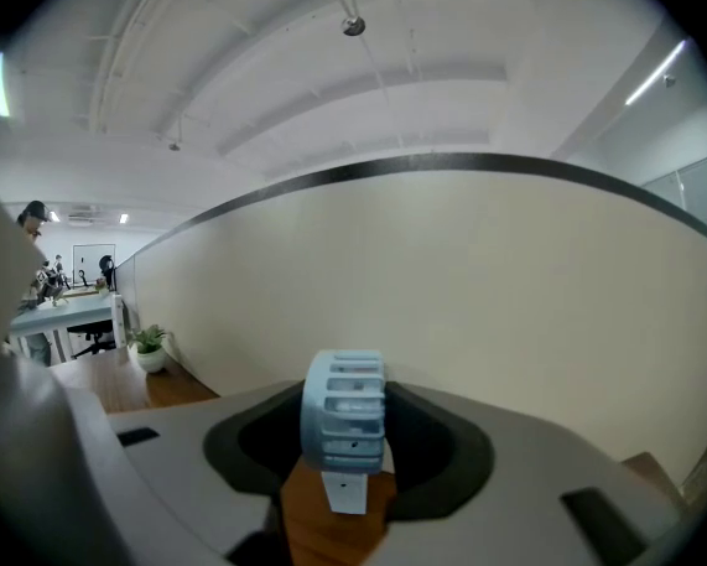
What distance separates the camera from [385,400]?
86 millimetres

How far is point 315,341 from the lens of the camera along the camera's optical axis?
0.441 feet

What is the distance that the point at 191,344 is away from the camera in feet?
0.746

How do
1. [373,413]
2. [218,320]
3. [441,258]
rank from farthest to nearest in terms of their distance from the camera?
1. [218,320]
2. [441,258]
3. [373,413]

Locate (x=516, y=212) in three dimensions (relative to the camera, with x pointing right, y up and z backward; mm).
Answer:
(94, 41, -84)

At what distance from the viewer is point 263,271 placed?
15.3 cm

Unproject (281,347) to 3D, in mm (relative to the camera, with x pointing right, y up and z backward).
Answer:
(-61, -55, -148)

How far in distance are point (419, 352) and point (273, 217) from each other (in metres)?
0.153

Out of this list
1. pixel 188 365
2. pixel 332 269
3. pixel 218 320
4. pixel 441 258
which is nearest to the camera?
pixel 441 258

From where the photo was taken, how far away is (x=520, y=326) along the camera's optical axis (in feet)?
0.276

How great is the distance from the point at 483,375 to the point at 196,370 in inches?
14.50

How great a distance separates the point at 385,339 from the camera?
0.114m

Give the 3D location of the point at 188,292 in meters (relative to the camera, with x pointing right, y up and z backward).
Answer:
(-0.240, -0.013, -0.220)

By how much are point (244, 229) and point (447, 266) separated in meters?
0.177

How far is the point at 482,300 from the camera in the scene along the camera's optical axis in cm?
9.3

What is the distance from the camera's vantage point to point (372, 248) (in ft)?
0.383

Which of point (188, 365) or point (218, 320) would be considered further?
point (188, 365)

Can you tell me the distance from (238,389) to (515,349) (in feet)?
0.862

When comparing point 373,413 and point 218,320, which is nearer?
point 373,413

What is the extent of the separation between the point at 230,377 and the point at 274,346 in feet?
0.331

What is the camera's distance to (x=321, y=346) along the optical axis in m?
0.132

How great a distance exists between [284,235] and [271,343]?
0.307 ft
